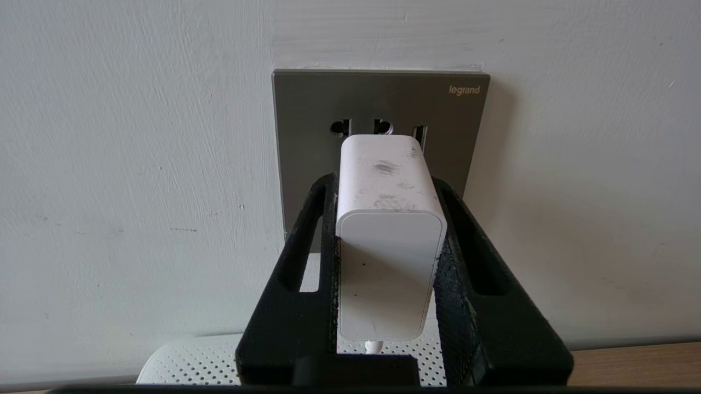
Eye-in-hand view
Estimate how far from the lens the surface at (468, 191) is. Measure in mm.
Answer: about 179 millimeters
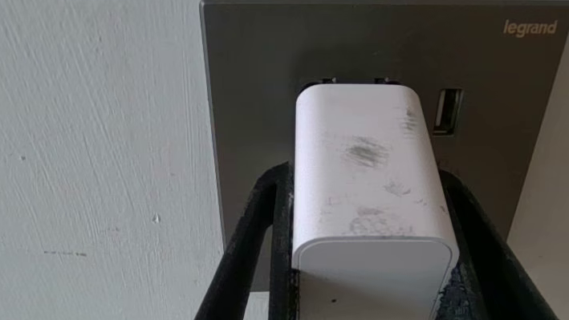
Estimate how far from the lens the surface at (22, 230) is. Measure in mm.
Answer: about 160 millimeters
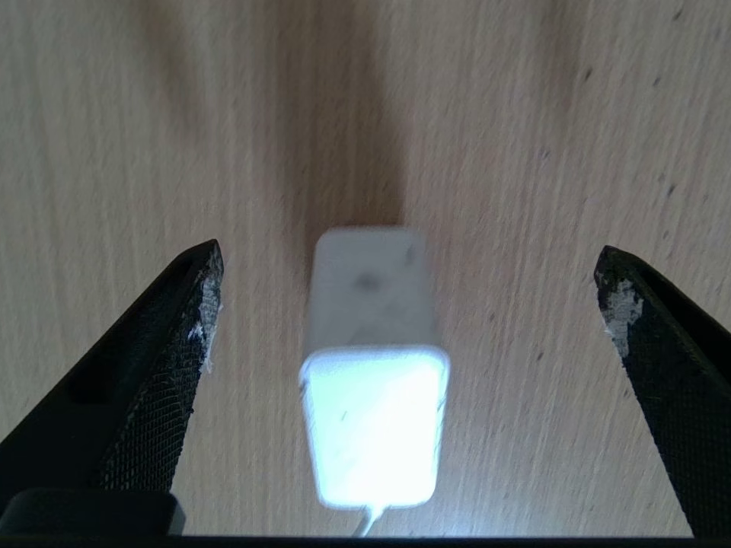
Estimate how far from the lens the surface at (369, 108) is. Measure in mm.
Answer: about 154 millimeters
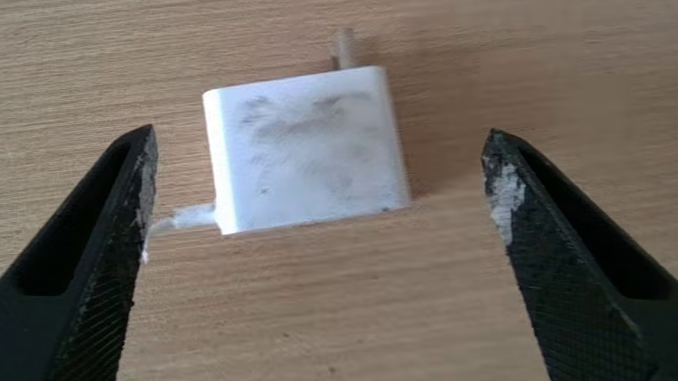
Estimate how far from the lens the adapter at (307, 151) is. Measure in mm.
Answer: about 159 millimeters
